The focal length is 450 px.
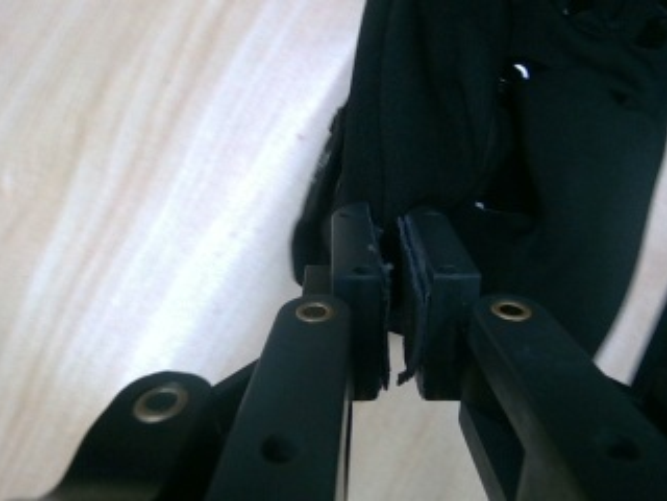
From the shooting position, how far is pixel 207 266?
0.196 m

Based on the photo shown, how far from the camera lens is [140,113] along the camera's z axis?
0.218 metres

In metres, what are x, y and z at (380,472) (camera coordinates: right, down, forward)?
(0.018, 0.083, 0.168)

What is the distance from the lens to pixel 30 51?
237 mm

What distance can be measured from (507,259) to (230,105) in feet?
0.462

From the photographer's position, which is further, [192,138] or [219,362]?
[192,138]

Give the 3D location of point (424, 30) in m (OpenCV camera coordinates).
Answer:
(0.027, -0.066, 0.135)

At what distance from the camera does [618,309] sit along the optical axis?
163 mm

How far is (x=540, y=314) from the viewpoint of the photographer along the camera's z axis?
74 mm

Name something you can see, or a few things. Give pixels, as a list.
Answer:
- black garment (495, 157)

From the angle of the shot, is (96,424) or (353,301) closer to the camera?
(96,424)

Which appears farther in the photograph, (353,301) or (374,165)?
(374,165)

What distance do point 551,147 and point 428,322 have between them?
0.121 m

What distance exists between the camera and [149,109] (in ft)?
0.715

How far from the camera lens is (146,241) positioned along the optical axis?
0.666 feet

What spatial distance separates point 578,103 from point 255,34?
0.149 m

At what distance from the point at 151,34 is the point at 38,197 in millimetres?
96

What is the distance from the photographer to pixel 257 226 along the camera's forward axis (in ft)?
0.644
